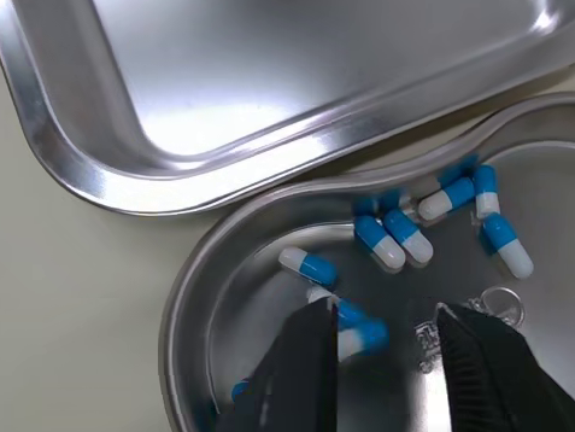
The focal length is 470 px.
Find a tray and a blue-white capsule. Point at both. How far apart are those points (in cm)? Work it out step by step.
Tray: pixel (166, 100), depth ≈ 17.0 cm
Blue-white capsule: pixel (317, 269), depth ≈ 14.8 cm
Offset in the image plane ≈ 8.4 cm
Depth offset = 17.0 − 14.8 = 2.2 cm
Distance = √(offset in the image plane² + depth offset²) = √(8.4² + 2.2²) = 8.7 cm
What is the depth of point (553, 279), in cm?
15.5
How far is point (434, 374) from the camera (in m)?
0.148
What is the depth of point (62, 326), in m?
0.151
